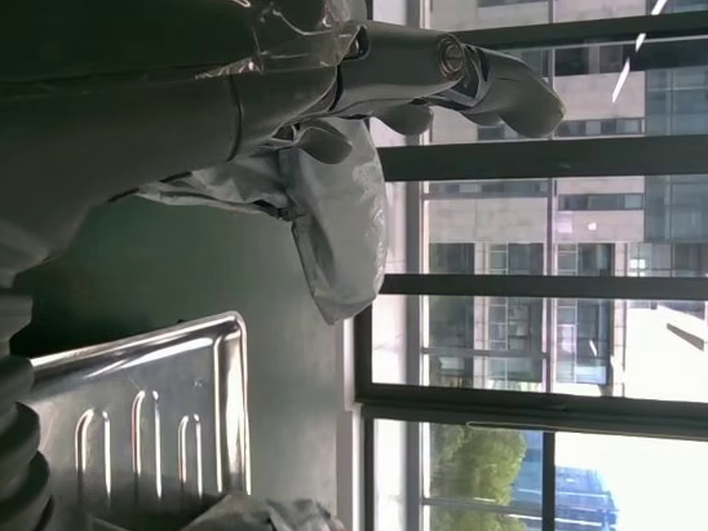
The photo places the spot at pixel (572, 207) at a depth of 2.8 m.
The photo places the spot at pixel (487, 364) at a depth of 2.9 m.
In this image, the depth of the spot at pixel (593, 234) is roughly 2.7 m.
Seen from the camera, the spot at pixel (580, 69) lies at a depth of 2.7 m.
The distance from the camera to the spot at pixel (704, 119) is 2.5 m.
